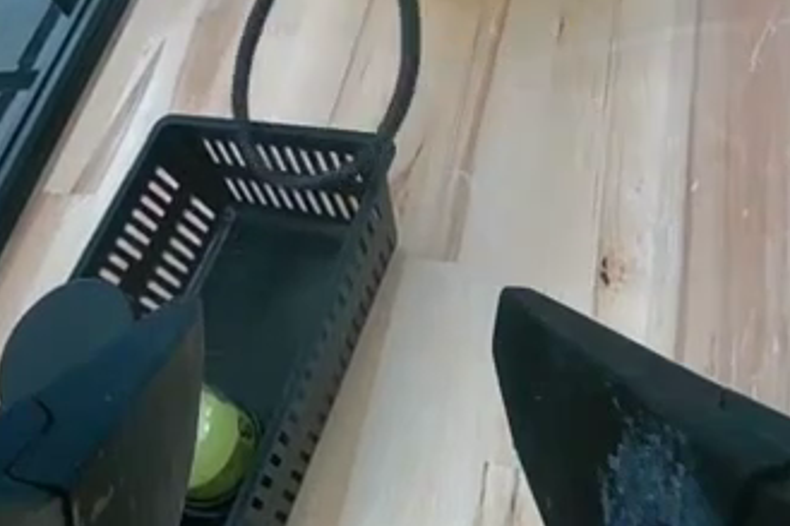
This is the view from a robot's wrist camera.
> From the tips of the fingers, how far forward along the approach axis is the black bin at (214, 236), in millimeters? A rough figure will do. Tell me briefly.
Looks like 220 millimeters.
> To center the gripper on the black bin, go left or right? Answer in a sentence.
Pretty sure it's left.
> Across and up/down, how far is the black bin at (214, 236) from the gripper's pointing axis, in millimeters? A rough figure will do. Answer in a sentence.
Go 43 millimeters to the left and 82 millimeters down.
